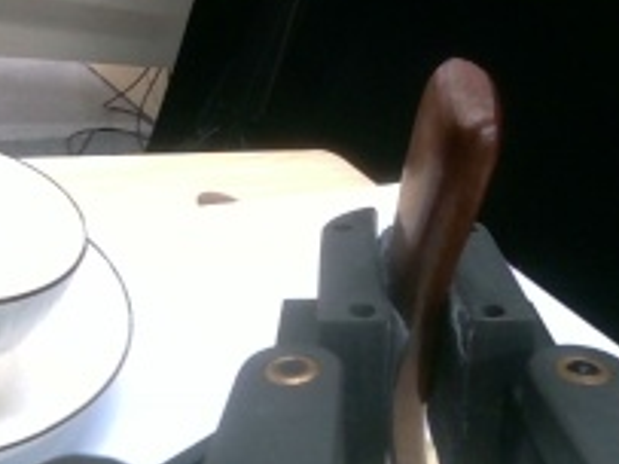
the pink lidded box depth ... no pink lidded box in view
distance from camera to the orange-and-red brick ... no orange-and-red brick visible
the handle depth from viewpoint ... 79 mm
